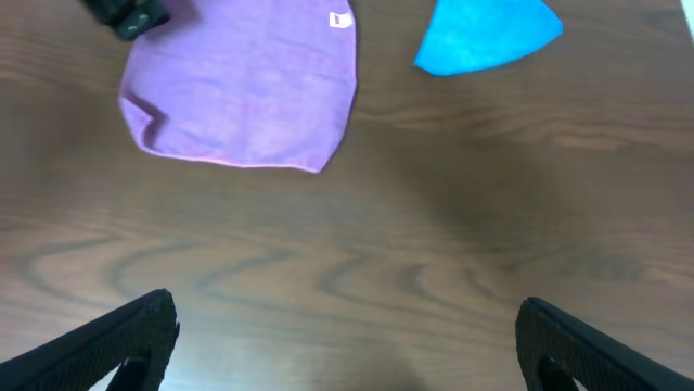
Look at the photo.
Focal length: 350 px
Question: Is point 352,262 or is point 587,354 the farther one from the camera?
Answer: Between point 352,262 and point 587,354, the object deeper in the scene is point 352,262.

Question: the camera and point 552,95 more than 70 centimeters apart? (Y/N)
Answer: N

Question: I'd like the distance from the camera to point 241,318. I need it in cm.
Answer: From the viewpoint of this photo, point 241,318 is 38.1 centimeters away.

